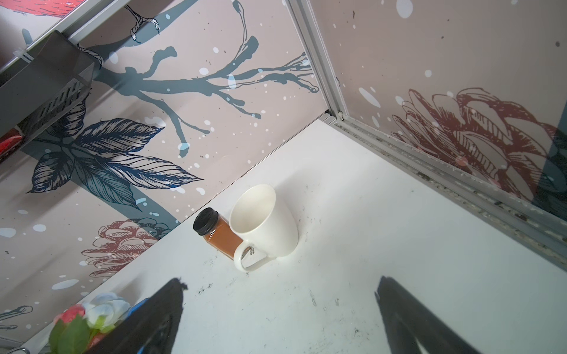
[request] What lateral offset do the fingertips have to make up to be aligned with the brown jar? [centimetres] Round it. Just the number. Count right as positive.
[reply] -12
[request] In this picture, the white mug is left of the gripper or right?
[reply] left
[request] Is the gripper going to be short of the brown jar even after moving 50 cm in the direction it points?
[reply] No.
